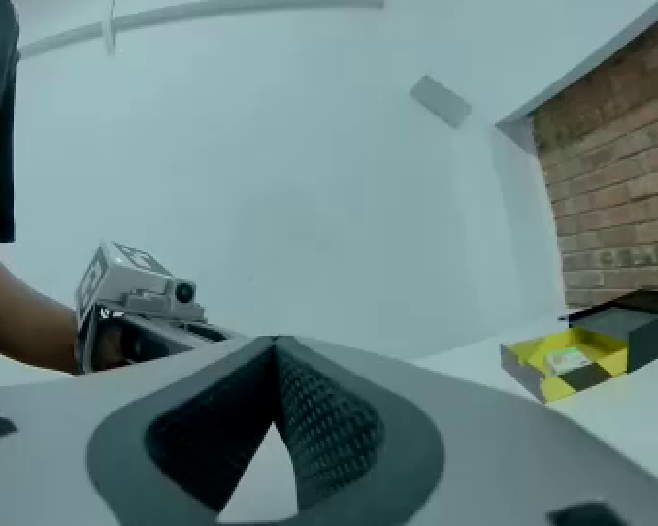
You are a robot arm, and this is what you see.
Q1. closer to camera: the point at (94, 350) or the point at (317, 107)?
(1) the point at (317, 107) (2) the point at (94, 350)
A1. (2) the point at (94, 350)

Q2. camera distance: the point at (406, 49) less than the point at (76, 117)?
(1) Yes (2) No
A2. (2) No

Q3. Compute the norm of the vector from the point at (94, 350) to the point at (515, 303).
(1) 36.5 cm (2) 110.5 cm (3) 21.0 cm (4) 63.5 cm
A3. (2) 110.5 cm

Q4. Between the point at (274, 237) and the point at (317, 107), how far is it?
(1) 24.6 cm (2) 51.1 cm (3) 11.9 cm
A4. (2) 51.1 cm

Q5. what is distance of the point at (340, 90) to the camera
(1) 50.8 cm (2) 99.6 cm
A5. (2) 99.6 cm

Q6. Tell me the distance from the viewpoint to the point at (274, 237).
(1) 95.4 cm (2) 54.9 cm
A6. (1) 95.4 cm

